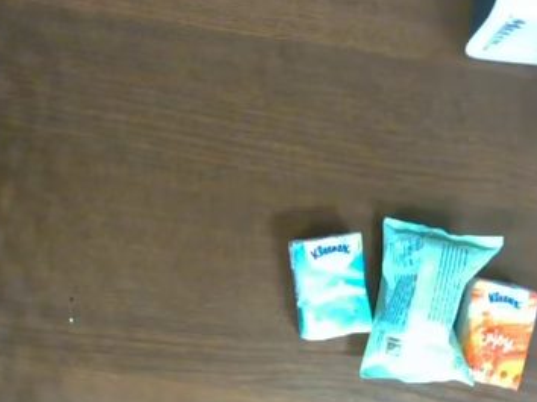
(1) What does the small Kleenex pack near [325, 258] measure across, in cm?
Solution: 5.0 cm
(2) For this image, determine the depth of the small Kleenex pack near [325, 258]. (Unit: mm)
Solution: 361 mm
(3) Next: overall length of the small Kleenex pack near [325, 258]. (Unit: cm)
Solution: 7.3 cm
